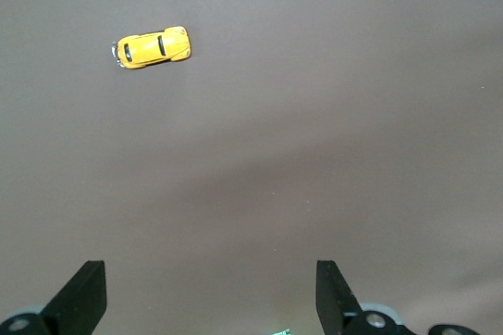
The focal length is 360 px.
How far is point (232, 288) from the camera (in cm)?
64.7
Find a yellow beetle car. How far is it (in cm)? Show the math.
Position in the image: (138, 50)
Edge pixels: (114, 56), (189, 41)
Size in pixels = sqrt((189 - 114)^2 + (56 - 41)^2) = 76 px
Physical size ≈ 11.7 cm
Depth = focal length * physical size / size in pixels = 360 * 11.7 / 76 = 55.4 cm
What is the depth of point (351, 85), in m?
0.573
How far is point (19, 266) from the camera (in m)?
0.615
